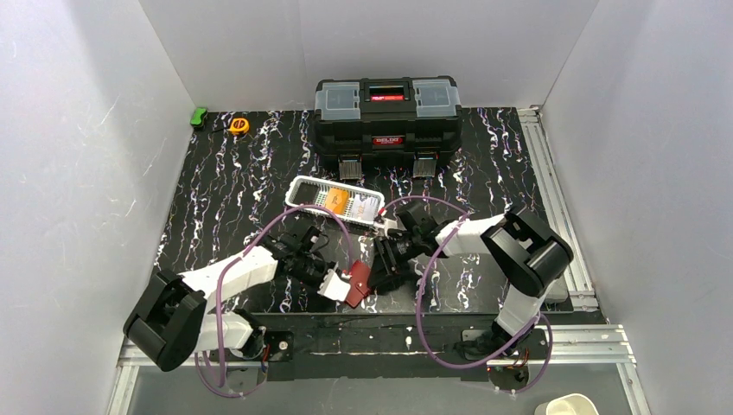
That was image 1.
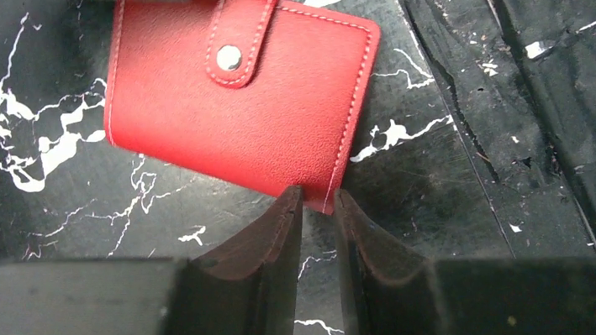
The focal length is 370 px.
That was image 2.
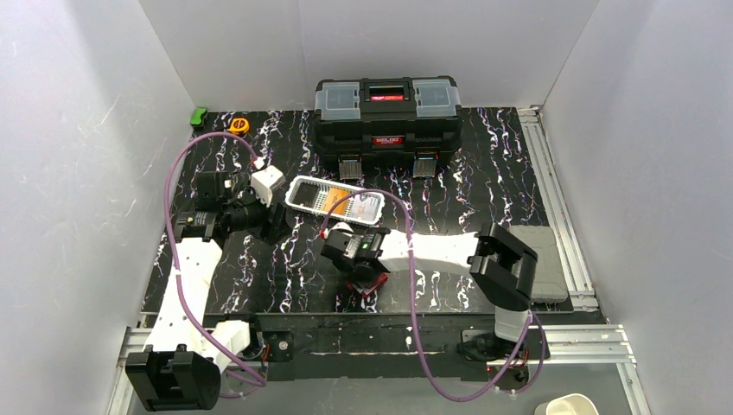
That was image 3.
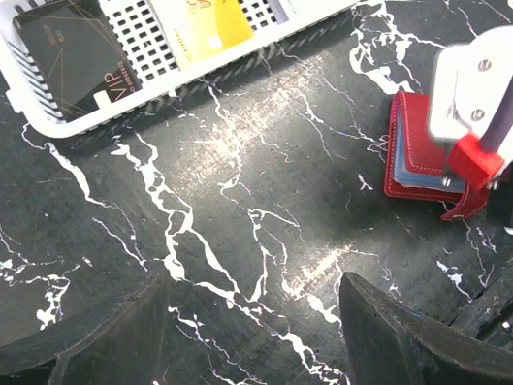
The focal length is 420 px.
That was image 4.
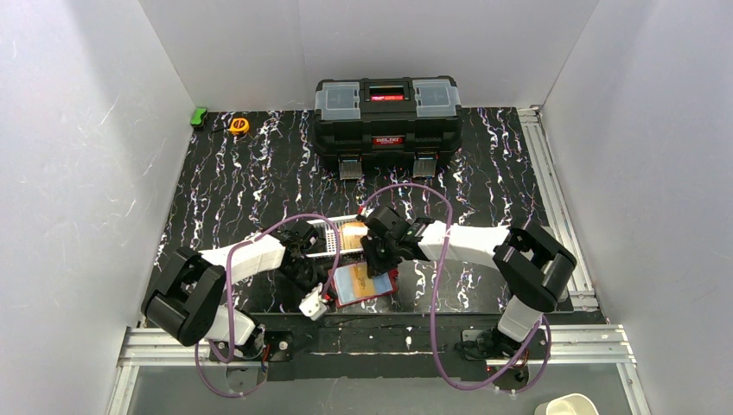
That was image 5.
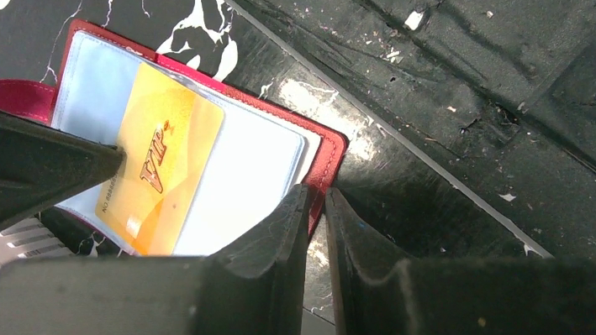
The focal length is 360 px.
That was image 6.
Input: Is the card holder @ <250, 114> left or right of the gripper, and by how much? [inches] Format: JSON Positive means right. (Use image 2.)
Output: {"right_in": -1.0}
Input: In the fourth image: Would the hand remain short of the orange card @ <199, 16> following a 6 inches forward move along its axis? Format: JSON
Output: {"value": true}
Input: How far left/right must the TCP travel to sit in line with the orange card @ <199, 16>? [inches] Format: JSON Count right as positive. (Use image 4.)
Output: {"right_in": -1.5}
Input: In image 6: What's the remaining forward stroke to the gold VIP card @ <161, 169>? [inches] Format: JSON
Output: {"value_in": 0.7}
